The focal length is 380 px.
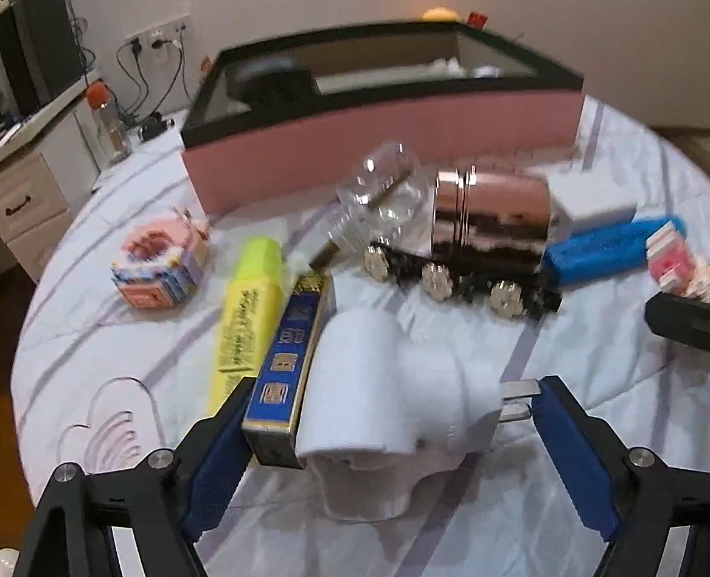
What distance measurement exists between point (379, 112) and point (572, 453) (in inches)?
7.57

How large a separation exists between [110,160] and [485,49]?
110.4cm

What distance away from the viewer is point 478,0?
102.9 centimetres

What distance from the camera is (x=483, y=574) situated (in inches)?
3.43

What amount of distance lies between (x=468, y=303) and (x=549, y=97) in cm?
16.6

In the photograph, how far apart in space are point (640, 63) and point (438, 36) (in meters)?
1.864

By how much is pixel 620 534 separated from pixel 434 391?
0.191ft

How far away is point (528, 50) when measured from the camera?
0.239 meters

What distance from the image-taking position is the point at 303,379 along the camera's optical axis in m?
0.103

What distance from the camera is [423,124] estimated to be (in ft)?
0.685

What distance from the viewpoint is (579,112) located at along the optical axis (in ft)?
0.713

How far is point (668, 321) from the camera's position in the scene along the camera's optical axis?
10.2 centimetres

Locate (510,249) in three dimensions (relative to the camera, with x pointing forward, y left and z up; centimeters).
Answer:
(14.3, -6.3, 1.6)

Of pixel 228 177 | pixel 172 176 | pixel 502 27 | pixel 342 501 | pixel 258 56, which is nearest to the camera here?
pixel 342 501

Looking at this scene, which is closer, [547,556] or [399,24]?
[547,556]

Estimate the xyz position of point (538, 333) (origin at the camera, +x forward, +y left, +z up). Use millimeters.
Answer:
(144, -77, -19)

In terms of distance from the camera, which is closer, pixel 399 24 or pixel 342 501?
pixel 342 501

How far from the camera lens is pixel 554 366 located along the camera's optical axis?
13.3 cm

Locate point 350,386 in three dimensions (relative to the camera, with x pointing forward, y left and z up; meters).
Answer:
(0.090, 0.001, -0.024)

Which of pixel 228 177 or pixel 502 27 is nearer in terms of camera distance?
pixel 228 177

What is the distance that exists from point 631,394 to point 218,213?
241mm

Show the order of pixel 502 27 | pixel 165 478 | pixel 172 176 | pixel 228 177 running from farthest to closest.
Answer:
1. pixel 502 27
2. pixel 172 176
3. pixel 228 177
4. pixel 165 478

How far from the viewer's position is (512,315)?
151 millimetres
